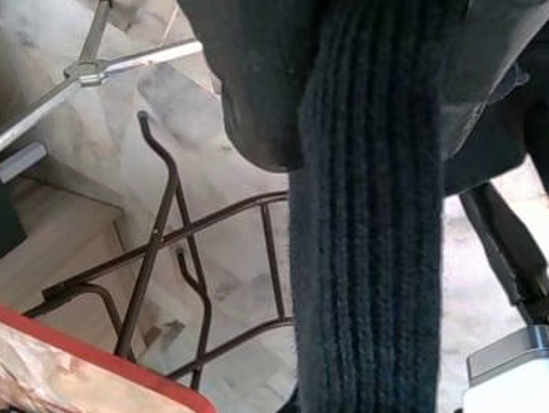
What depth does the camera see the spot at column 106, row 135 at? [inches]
around 61.2 inches
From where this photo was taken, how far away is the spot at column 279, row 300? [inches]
around 51.8 inches
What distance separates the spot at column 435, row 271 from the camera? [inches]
around 2.4 inches
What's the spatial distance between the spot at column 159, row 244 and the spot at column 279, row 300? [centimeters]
around 33.8 centimeters
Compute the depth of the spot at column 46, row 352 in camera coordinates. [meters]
around 0.717 meters
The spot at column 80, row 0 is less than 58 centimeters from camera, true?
no
